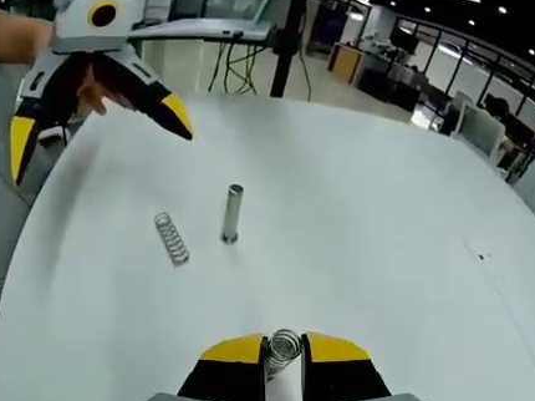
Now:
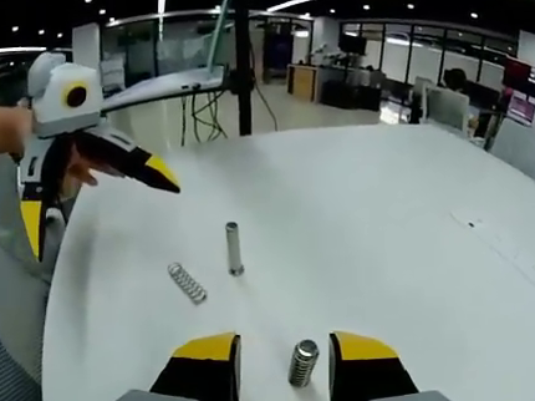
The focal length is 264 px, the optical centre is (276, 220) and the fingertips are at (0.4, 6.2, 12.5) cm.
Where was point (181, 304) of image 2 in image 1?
[159, 260]
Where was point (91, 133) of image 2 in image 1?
[111, 58]
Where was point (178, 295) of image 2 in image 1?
[159, 250]
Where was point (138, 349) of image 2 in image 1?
[106, 296]
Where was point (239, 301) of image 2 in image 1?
[223, 271]
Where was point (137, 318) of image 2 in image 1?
[110, 264]
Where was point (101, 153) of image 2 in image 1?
[117, 81]
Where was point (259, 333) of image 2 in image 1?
[238, 308]
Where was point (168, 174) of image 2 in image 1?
[183, 118]
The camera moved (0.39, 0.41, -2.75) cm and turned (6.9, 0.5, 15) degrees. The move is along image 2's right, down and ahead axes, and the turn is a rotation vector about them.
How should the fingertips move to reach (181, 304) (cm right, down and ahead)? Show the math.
Match in image 1: (159, 260)
Lens distortion: too large to triangulate
Depth by eye ≈ 22.7 cm
Right of the camera ≈ -8.9 cm
Down from the camera ≈ 7.8 cm
From the fingertips = (right, down, depth) − fingertips = (-8.9, 7.8, 22.7) − (0.4, 6.2, 12.5) = (-9.3, 1.6, 10.2) cm
Would closing now pinch that exact spot? no
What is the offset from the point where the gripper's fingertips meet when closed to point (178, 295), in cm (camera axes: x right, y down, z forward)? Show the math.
Match in image 1: (159, 250)
Lens distortion: too large to triangulate
Depth by eye ≈ 23.5 cm
Right of the camera ≈ -9.5 cm
Down from the camera ≈ 7.2 cm
From the fingertips = (right, down, depth) − fingertips = (-9.5, 7.2, 23.5) − (0.4, 6.2, 12.5) = (-9.9, 1.0, 11.0) cm
Would closing now pinch that exact spot? no
